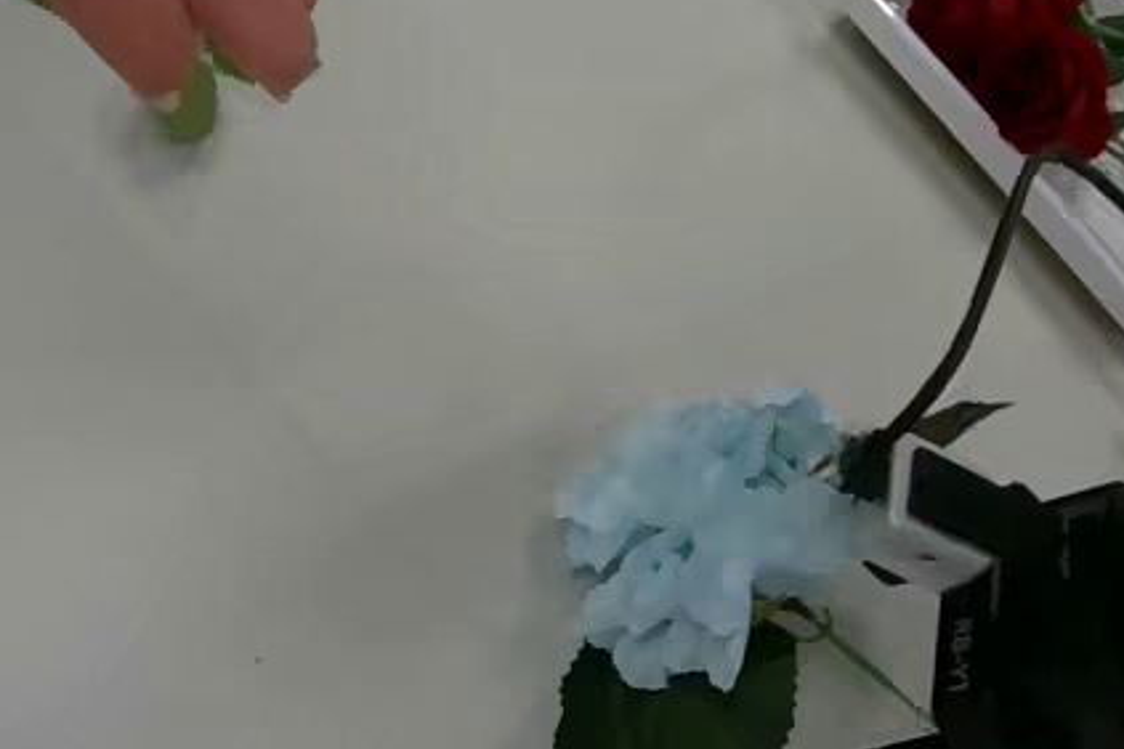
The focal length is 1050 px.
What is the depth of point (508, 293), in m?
0.463
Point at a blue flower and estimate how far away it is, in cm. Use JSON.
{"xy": [678, 532], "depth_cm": 37.0}
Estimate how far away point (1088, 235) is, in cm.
66.4
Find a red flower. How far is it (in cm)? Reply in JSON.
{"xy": [1016, 30], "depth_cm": 66.7}
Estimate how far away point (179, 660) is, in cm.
33.6
